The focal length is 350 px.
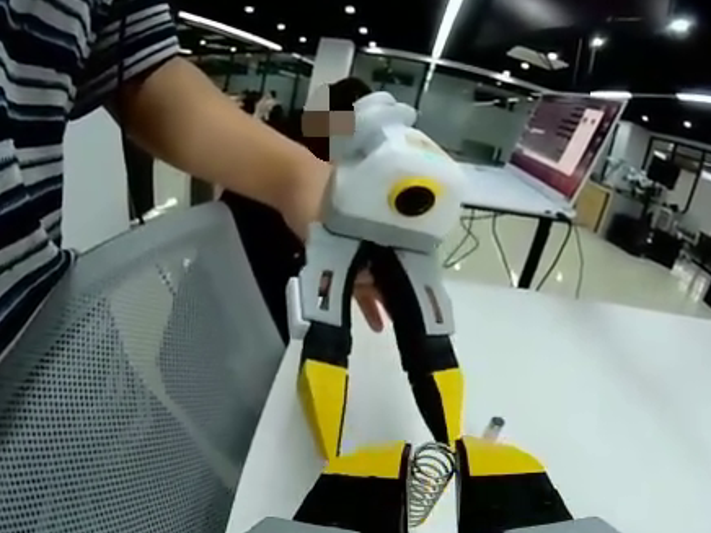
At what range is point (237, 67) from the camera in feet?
18.014

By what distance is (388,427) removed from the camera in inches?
11.12

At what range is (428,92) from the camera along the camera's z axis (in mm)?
5344

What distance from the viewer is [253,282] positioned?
1.149ft

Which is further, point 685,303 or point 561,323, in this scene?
point 685,303

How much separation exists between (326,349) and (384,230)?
7.7 centimetres

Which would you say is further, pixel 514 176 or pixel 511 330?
pixel 514 176

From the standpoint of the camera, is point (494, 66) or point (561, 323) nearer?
point (561, 323)

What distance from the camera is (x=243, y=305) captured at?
0.332m

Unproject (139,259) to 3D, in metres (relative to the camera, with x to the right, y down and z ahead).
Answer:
(-0.166, -0.008, 0.226)

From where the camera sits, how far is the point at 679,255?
3603mm

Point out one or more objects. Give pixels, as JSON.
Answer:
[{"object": "grey mesh chair", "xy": [83, 445]}]

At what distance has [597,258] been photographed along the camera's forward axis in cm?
352.0

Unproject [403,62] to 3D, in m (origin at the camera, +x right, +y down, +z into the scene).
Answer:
(0.686, -3.624, 5.324)

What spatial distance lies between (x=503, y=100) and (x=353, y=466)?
6.181 m

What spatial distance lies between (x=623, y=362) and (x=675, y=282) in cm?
501.5

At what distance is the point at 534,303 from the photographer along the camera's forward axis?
526 millimetres

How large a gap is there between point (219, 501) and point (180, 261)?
19.4 cm
